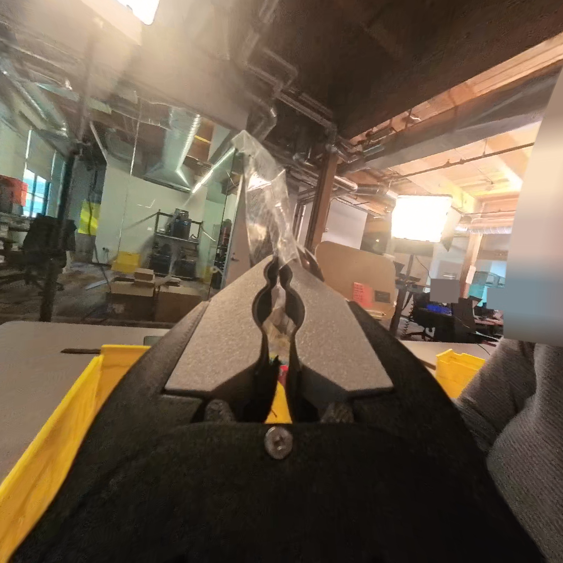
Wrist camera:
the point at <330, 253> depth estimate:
809 millimeters.
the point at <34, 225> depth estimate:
2717 millimeters.
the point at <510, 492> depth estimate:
213 millimeters.
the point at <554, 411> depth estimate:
219 millimeters.
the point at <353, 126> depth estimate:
3025 millimeters.
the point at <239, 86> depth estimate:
2517 millimeters.
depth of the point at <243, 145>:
155 millimeters.
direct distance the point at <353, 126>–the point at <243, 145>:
3568 millimeters.
